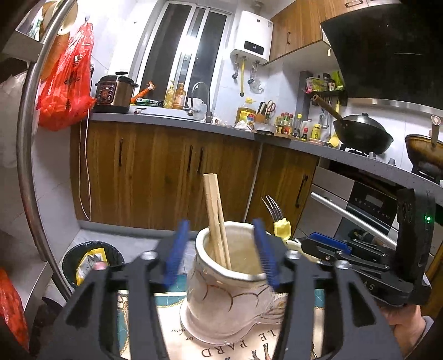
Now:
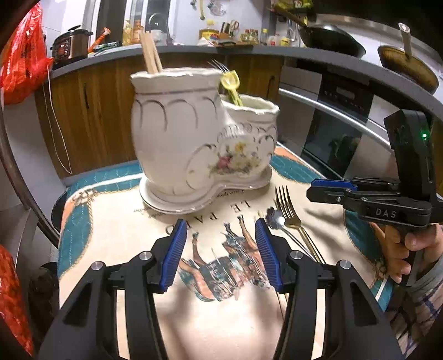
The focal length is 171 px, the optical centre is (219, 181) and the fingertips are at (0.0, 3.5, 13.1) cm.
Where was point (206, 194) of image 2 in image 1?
[241, 329]
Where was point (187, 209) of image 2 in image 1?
[223, 342]
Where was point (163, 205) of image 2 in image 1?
[202, 336]
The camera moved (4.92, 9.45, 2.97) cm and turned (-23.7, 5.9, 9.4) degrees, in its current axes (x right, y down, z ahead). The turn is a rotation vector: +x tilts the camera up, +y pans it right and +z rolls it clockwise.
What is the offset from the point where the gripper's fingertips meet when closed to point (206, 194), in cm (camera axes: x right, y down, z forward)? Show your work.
Match in image 1: (241, 329)
Lens distortion: too large to triangulate
Depth ≈ 19.5 cm
Right of the camera = (x − centre x) × depth ÷ focal length = (206 − 219) × 19.5 ÷ 171 = -1.5 cm
Down from the camera = (y − centre y) × depth ÷ focal length = (194 − 181) × 19.5 ÷ 171 = 1.5 cm
Offset = (right, down, depth) − fingertips = (-1.5, 1.5, 19.5) − (0.0, 3.5, 13.1) = (-1.5, -2.0, 6.4) cm
Would closing now pinch that exact spot? no
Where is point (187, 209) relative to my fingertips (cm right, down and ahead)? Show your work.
Match in image 1: (223, 342)
Lens distortion: too large to triangulate
Depth ≈ 17.9 cm
Right of the camera = (x − centre x) × depth ÷ focal length = (187 − 219) × 17.9 ÷ 171 = -3.3 cm
Down from the camera = (y − centre y) × depth ÷ focal length = (209 − 181) × 17.9 ÷ 171 = 2.9 cm
Offset = (right, down, depth) − fingertips = (-3.3, 2.9, 17.9) − (0.0, 3.5, 13.1) = (-3.3, -0.6, 4.8) cm
Would closing now pinch that exact spot? no
